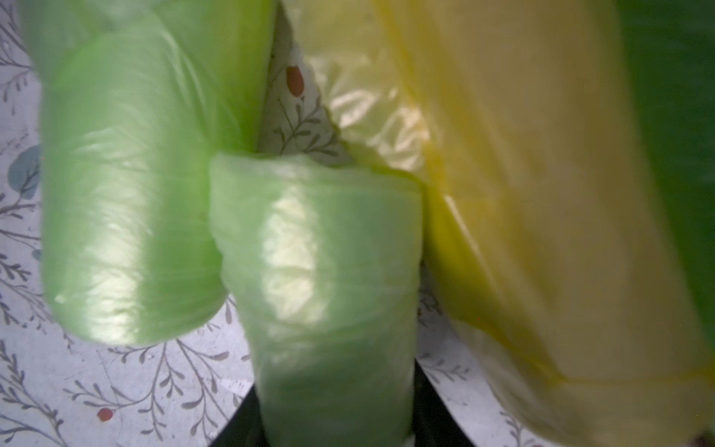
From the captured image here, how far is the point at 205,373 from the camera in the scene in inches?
4.70

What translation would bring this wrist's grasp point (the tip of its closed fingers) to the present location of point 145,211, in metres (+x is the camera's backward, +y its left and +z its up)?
(0.040, 0.045, 0.052)

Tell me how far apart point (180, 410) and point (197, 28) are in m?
0.16

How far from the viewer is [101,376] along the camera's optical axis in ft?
0.42

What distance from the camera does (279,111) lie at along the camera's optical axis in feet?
0.29

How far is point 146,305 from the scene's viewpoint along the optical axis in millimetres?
61

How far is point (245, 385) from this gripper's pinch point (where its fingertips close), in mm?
58

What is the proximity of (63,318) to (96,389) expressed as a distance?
105 millimetres

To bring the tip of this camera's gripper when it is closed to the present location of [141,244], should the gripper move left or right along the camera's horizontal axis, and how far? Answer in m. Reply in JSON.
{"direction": "left", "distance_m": 0.047}

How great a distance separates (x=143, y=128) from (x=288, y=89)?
4.8 cm

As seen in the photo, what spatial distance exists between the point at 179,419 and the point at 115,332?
0.323 feet

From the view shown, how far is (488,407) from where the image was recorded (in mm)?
107

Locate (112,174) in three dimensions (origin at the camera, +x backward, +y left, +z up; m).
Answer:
(-0.054, 0.051, 0.009)

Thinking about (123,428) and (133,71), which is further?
(123,428)

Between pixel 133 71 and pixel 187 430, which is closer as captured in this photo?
pixel 133 71

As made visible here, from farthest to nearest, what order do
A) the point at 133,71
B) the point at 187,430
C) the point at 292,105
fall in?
the point at 187,430
the point at 292,105
the point at 133,71

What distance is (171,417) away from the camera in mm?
128

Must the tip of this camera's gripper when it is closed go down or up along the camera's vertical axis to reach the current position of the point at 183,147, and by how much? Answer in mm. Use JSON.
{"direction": "up", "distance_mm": 65}

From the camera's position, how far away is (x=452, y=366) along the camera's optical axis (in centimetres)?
10.5

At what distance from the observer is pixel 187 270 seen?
0.207 ft

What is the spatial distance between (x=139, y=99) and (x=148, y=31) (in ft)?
0.04

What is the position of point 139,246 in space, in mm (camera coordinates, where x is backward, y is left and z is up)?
(-57, 47, -6)

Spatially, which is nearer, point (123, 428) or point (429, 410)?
point (429, 410)

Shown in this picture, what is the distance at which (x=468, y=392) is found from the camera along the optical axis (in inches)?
4.19

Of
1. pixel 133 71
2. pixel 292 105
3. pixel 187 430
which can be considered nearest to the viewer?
pixel 133 71

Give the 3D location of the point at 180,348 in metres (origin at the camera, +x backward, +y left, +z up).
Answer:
(-0.118, 0.078, -0.056)

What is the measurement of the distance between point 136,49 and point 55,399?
18.7 cm
